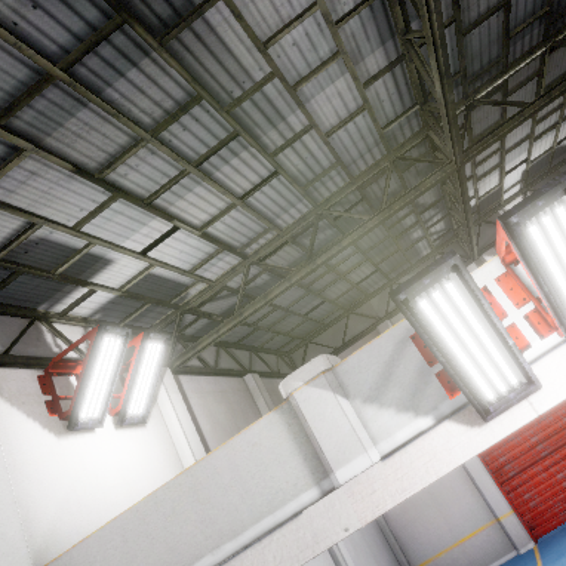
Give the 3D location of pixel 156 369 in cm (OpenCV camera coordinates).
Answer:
(-220, 154, 904)

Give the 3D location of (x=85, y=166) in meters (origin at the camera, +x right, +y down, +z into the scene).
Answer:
(-2.53, -1.55, 6.59)

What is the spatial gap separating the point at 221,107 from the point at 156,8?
5.26 feet

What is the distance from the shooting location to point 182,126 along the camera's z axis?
6.70m

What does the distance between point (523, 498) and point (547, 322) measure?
12481mm

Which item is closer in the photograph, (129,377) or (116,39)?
(116,39)

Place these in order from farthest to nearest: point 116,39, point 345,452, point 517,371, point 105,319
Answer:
1. point 105,319
2. point 116,39
3. point 345,452
4. point 517,371

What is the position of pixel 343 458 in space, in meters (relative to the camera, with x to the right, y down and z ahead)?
(0.61, 1.68, 4.61)

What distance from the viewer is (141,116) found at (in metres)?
6.27

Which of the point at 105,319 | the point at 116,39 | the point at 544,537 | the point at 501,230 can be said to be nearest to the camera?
the point at 501,230

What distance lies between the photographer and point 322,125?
7.95 meters

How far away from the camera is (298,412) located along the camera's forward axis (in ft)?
16.2

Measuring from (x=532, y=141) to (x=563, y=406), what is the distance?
8.12 metres

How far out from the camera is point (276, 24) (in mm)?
5927

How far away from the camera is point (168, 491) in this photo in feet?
18.0

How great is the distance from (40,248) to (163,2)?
161 inches

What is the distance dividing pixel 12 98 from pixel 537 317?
5.82 m

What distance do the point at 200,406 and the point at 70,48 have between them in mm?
7853

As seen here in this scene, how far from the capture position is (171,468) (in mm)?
9064

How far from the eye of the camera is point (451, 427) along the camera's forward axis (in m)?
4.27

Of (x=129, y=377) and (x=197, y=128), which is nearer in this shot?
(x=197, y=128)

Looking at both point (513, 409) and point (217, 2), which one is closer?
point (513, 409)

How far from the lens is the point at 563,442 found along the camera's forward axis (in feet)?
44.6
